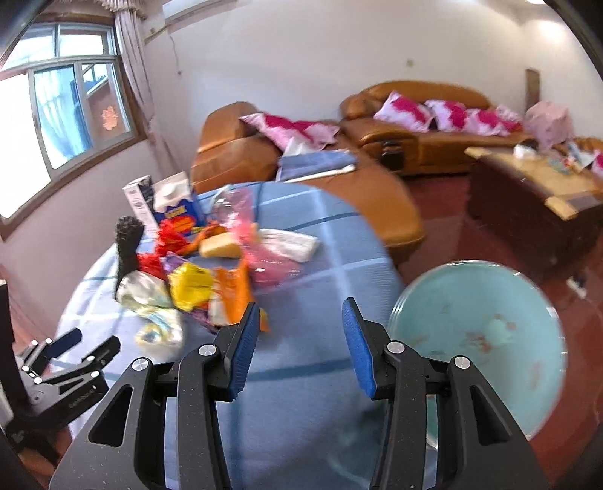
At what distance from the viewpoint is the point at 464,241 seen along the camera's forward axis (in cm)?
107.6

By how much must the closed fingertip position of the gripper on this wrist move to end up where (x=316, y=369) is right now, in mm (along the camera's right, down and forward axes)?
(12, 57, 32)

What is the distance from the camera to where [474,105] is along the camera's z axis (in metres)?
1.693

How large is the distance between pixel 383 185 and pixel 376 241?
70.7cm

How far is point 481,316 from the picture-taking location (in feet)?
0.809

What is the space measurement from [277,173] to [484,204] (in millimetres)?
1239

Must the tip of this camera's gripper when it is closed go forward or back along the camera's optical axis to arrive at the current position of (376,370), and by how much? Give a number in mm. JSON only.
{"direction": "back", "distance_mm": 61}

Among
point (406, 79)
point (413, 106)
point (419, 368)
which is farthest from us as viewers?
point (406, 79)

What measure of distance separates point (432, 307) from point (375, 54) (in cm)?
274.4

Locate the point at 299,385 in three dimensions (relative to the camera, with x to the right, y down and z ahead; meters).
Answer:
(0.001, 0.104, 0.153)

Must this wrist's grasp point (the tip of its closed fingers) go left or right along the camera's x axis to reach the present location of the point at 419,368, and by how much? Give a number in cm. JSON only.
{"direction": "right", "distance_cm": 3.9}

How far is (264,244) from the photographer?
29.7cm

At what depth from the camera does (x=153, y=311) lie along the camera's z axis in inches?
8.56

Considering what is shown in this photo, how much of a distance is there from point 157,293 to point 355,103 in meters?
2.332

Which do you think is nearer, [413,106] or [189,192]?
[189,192]

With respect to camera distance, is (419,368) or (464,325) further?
(464,325)

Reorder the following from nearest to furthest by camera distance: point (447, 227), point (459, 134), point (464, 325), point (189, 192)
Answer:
point (464, 325), point (189, 192), point (447, 227), point (459, 134)

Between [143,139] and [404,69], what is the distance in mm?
2928

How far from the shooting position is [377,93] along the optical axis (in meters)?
1.841

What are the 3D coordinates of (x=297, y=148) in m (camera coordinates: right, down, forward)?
(-0.005, -0.570, 1.260)

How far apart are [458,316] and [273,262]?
0.881ft

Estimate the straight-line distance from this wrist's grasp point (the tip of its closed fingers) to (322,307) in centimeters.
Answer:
8.5

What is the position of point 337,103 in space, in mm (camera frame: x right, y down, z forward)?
(416, -1554, 2139)

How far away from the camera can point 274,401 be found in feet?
0.476

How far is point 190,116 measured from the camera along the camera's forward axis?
208.9 cm

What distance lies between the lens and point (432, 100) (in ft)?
5.691

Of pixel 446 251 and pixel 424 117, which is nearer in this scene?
pixel 446 251
